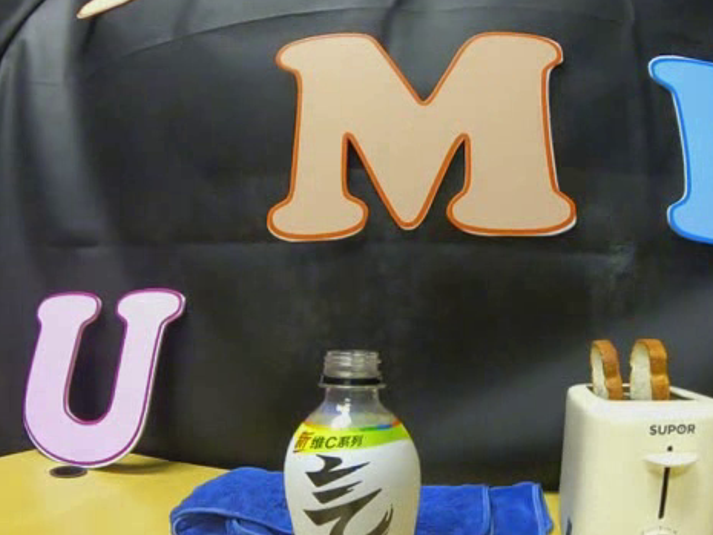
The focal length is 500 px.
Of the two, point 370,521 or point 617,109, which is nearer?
point 370,521

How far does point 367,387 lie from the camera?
21.5 centimetres

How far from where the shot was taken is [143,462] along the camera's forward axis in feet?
2.128

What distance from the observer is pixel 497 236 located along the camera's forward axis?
0.569 meters

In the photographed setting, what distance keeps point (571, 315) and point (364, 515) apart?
445 mm

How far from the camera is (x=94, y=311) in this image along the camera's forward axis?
677 mm

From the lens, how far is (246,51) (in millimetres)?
664

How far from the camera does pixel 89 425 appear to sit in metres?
0.623

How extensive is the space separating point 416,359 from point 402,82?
408 mm

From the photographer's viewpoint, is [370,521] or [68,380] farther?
[68,380]

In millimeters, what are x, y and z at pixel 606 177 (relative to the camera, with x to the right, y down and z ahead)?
(302, -138, 547)

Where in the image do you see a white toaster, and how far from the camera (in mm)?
[647,475], 283 mm

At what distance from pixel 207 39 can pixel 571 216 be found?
2.057 ft

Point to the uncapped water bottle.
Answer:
(353, 534)

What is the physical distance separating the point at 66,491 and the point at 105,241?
0.407 meters

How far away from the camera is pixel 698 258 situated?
1.661 feet

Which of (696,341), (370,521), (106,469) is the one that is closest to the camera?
(370,521)

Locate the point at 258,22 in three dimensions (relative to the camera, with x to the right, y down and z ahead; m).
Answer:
(-0.168, -0.436, 0.669)

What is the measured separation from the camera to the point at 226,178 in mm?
641
